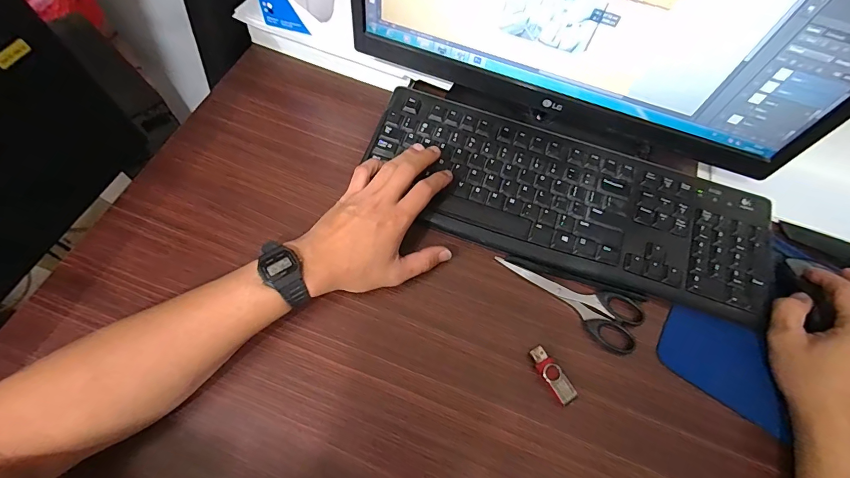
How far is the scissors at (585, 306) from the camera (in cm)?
38.3
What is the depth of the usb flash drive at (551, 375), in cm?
34.8
